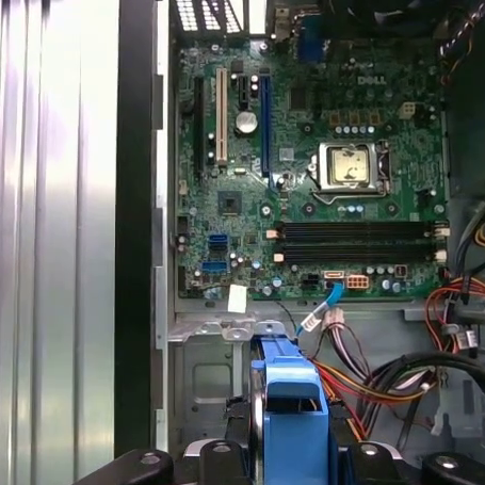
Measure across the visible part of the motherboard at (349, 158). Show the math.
Real span ≈ 24.8 cm
Opposite edges: (178, 158), (442, 158)
Span in pixels = 442 - 178 = 264 px
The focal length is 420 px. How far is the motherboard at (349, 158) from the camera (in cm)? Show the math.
Distance = focal length × real span / span in pixels = 420 × 24.8 / 264 = 39.5 cm
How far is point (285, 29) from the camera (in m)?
0.382
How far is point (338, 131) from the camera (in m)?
0.390
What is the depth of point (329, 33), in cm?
35.4
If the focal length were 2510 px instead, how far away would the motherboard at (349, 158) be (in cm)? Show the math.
Distance = focal length × real span / span in pixels = 2510 × 24.8 / 264 = 235.8 cm
